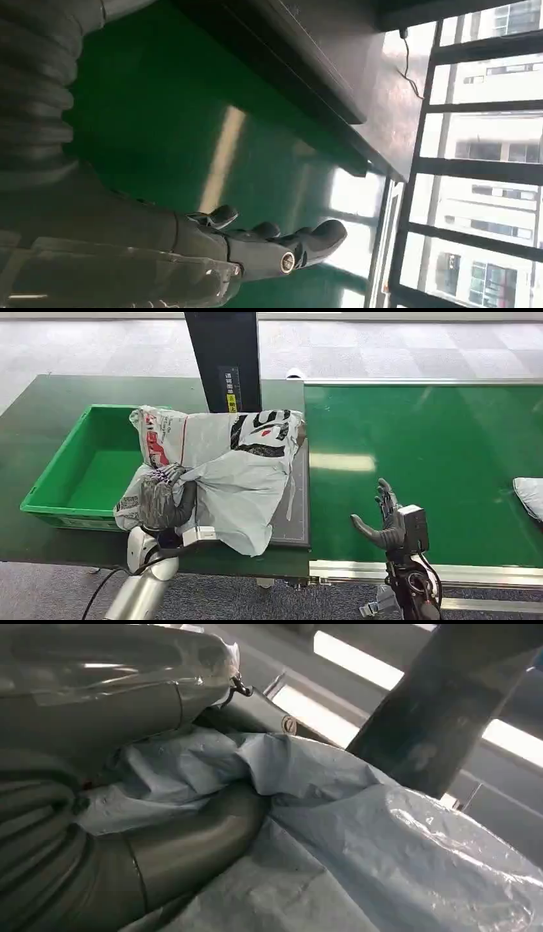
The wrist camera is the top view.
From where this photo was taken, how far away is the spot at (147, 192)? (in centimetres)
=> About 27.7 cm.
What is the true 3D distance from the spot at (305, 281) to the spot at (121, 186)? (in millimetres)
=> Estimated: 386 mm.
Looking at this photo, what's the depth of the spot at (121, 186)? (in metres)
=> 0.257 m from the camera.
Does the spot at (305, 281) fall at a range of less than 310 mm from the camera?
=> No.
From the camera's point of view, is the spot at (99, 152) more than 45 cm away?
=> No.
